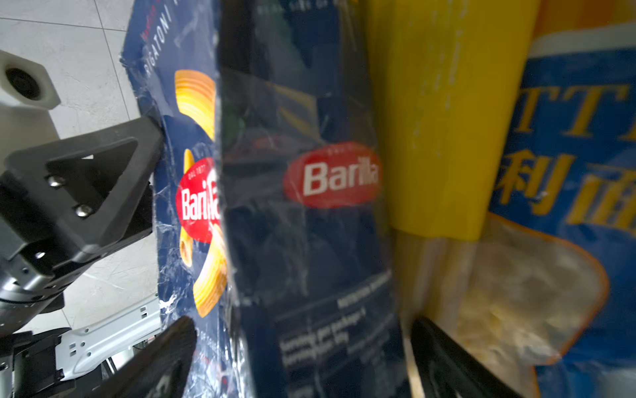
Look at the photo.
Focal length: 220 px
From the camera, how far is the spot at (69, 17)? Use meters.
0.469

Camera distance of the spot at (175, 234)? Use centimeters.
13.1

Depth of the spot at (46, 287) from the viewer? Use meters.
0.128

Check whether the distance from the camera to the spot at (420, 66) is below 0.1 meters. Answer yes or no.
Yes

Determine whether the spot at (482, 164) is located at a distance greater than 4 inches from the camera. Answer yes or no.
No

